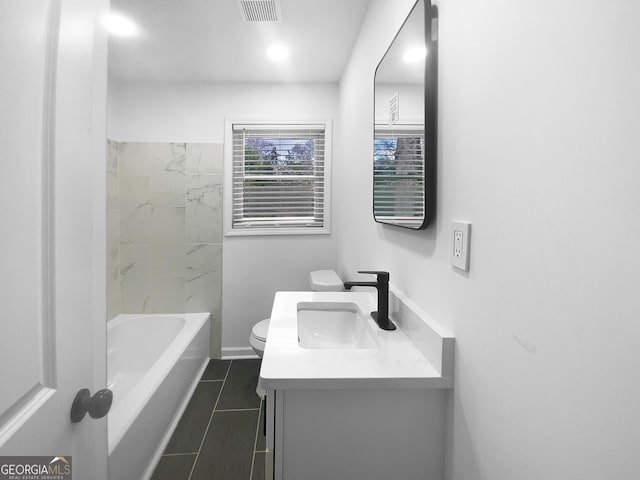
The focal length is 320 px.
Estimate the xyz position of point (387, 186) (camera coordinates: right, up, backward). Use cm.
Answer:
(30, 23, -140)

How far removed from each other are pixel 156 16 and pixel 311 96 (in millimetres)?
1327

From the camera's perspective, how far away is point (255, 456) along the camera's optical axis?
177 cm

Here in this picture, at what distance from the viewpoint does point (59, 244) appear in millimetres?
578

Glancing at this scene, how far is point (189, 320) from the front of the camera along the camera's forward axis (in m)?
2.76

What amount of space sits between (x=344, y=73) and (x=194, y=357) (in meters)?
2.55

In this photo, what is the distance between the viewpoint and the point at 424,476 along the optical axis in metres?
0.91

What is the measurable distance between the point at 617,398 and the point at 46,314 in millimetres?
882

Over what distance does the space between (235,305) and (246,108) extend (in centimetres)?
177

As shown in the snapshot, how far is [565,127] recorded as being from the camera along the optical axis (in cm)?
52

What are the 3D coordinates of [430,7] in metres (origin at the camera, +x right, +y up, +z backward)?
(0.35, 0.73, -1.01)

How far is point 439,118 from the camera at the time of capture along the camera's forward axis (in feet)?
3.26

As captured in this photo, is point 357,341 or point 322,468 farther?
point 357,341

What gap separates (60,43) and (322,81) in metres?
2.57

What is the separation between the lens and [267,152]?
2916mm

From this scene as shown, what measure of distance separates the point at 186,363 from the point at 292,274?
112 centimetres

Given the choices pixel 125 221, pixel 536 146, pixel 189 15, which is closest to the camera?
pixel 536 146

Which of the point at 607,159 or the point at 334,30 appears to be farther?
the point at 334,30

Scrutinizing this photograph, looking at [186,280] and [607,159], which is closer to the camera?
[607,159]

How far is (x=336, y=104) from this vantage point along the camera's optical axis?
2.89 m

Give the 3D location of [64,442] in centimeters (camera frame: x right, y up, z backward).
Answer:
(-47, -37, -59)

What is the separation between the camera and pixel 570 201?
0.51 metres

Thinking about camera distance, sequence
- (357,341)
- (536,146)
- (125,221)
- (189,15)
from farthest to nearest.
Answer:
(125,221) → (189,15) → (357,341) → (536,146)
